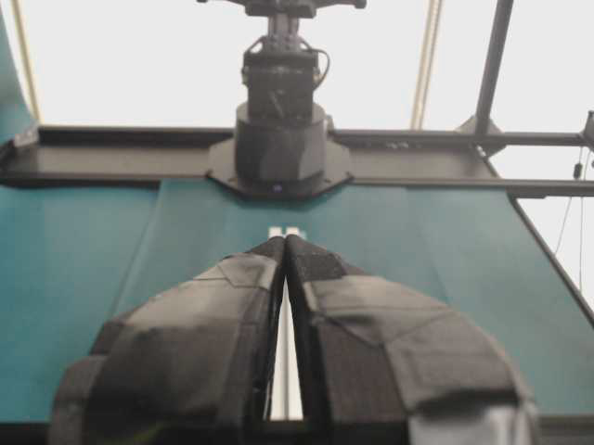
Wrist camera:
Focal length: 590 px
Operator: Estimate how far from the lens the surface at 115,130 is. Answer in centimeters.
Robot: 70.2 centimeters
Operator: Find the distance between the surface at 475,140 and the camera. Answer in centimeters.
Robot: 73.5 centimeters
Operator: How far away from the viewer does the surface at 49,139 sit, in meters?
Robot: 0.704 meters
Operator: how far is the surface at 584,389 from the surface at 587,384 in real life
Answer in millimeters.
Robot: 7 millimeters
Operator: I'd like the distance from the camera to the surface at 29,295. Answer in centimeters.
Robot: 43.7 centimeters
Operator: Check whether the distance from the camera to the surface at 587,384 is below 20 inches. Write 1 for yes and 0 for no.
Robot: 1
